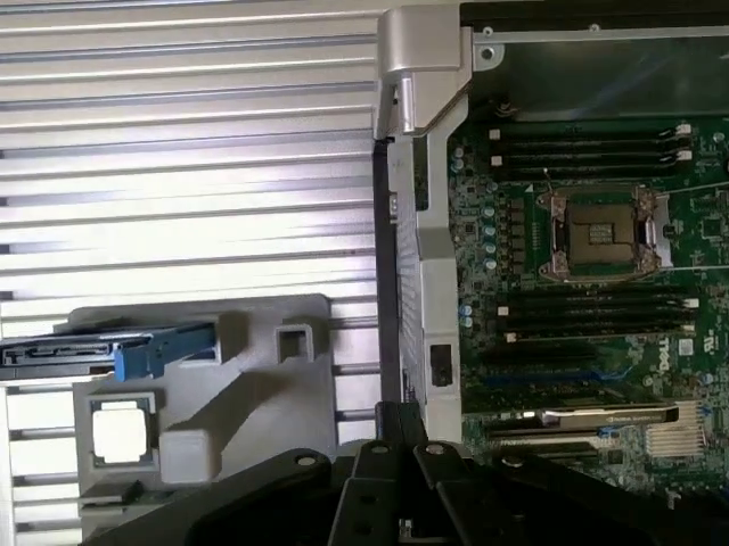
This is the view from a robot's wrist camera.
Q: Horizontally speaking, does the CPU socket need to move left or right to be in the middle of the image?
1. right
2. left
A: 2.
Q: In the robot's view, is the CPU socket wider than 4 centimeters?
1. No
2. Yes
A: 2.
